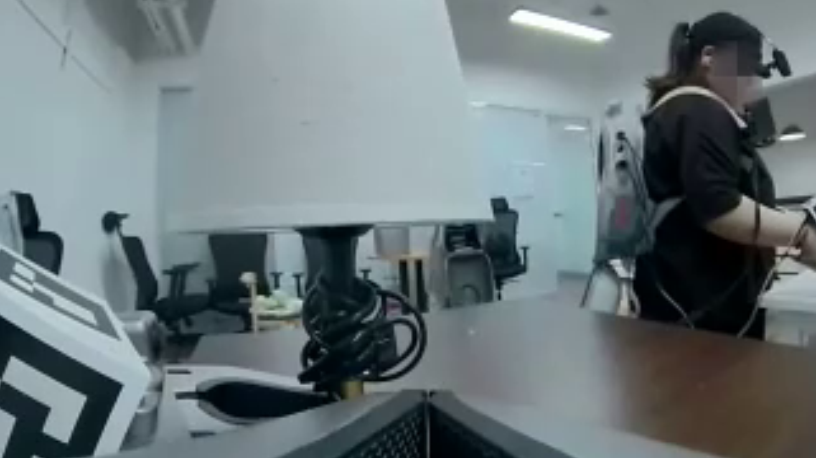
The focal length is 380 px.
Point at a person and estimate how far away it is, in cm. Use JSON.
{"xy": [710, 187], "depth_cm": 73.4}
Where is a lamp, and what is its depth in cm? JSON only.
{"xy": [321, 59], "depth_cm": 12.8}
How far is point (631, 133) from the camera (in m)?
0.947
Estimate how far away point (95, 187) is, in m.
2.204
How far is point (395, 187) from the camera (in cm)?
12.7
